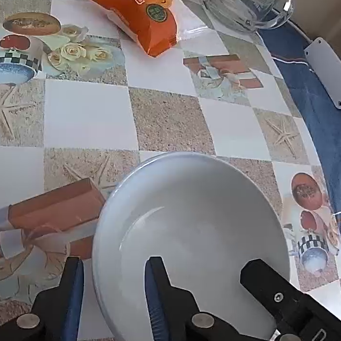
**Question:** Estimate the camera's range to point (250, 126). Use a full sentence.
**Answer:** Point (250, 126) appears at a camera distance of 0.275 m.

**Question:** Tell me how far into the scene the white box at (334, 73) sits, measured from the camera. Use a full sentence.
**Answer:** Looking through the camera, the white box at (334, 73) is about 0.399 m away.

**Question:** What's the length of the vector from the white box at (334, 73) to the white deep plate at (188, 216)? Use a full sentence.
**Answer:** Taking depth into account, the white box at (334, 73) and the white deep plate at (188, 216) are 0.390 m apart.

